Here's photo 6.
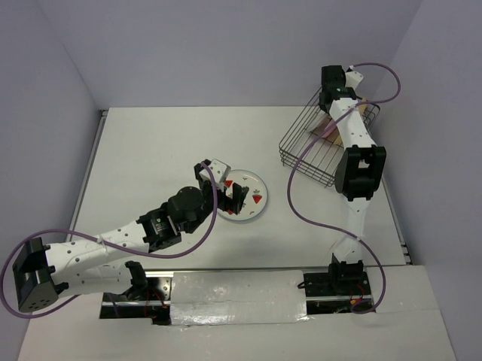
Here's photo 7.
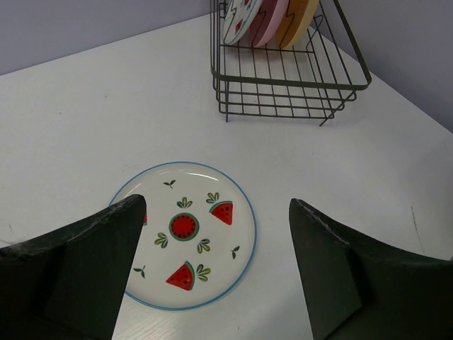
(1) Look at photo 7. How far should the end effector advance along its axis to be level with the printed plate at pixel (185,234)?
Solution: 9.2 centimeters
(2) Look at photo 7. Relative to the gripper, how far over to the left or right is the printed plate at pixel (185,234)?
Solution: left 5.0 centimeters
